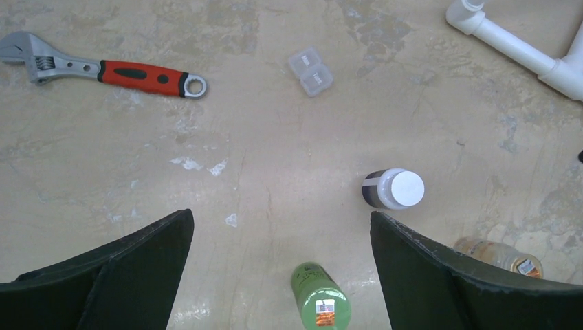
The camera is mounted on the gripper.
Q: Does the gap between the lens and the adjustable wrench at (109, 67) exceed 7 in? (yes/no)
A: Yes
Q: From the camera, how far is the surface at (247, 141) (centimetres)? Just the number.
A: 40.0
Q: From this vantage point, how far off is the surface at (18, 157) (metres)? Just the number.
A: 0.368
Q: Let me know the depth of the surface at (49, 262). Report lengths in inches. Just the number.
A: 14.2
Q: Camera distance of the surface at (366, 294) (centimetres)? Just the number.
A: 39.8
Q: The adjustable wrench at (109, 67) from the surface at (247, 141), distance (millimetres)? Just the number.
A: 198
